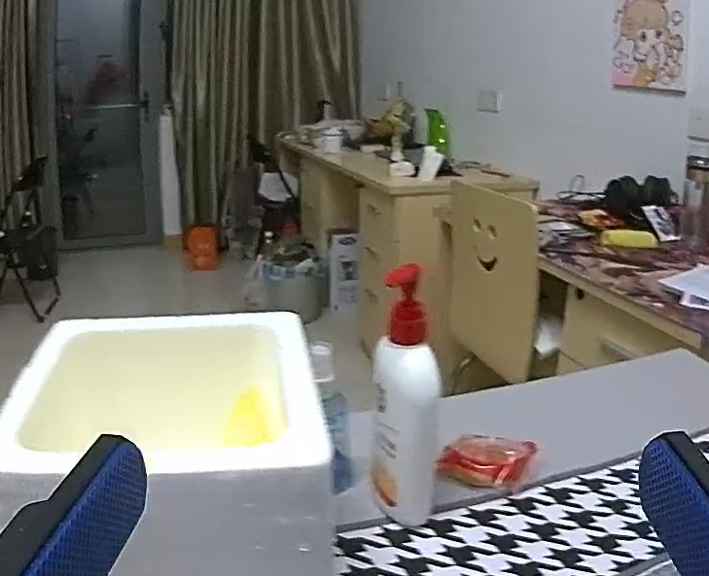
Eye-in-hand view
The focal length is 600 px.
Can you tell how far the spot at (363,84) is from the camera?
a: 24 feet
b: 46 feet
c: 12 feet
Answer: c
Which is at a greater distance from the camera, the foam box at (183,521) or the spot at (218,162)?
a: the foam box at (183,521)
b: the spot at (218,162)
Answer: b
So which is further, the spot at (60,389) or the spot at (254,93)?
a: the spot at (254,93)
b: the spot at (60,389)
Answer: a
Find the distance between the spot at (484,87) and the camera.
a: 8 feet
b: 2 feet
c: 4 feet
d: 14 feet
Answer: a
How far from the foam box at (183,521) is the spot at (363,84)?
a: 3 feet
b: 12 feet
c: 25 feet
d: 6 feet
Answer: b
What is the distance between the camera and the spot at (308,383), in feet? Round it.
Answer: 1 foot
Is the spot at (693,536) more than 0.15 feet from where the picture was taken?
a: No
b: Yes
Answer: b
